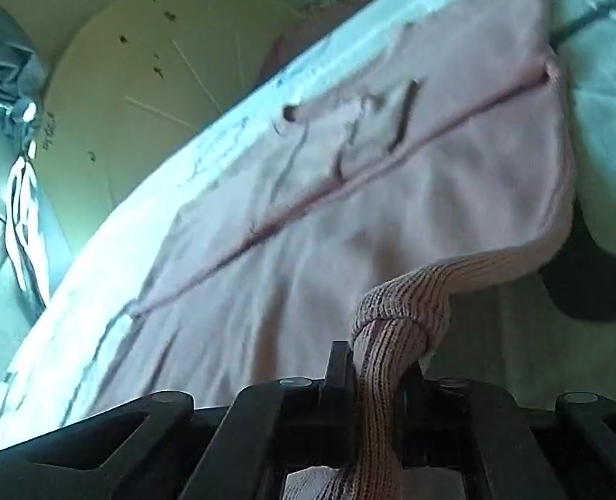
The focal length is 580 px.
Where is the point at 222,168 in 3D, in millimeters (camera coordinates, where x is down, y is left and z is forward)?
(-113, 120, 805)

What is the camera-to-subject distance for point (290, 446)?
0.310 feet

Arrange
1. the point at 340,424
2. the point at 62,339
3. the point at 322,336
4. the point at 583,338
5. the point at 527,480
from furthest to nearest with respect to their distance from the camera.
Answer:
the point at 62,339, the point at 322,336, the point at 583,338, the point at 340,424, the point at 527,480

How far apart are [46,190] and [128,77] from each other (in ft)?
1.73

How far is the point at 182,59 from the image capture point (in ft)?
6.30

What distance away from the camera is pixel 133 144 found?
64.51 inches

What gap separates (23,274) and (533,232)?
1.33 metres

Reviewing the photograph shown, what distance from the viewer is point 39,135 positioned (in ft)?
4.62

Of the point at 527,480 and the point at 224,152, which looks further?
the point at 224,152

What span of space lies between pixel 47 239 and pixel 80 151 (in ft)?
0.96

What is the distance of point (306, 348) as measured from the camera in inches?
14.34

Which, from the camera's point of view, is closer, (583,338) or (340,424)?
(340,424)

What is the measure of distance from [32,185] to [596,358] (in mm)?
1411

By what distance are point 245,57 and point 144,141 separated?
2.376ft

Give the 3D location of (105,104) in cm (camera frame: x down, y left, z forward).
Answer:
(-41.9, 60.7, 161.0)

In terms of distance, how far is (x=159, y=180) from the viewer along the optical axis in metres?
1.07

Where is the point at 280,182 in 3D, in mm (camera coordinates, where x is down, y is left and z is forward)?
(-68, 28, 589)

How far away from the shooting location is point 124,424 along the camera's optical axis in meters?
0.09

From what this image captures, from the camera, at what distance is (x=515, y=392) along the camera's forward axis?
0.740 feet

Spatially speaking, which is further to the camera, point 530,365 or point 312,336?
point 312,336

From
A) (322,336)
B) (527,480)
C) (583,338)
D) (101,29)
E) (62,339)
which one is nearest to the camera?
(527,480)

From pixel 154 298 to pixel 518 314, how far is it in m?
0.47

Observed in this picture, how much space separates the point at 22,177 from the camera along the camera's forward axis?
1346 mm
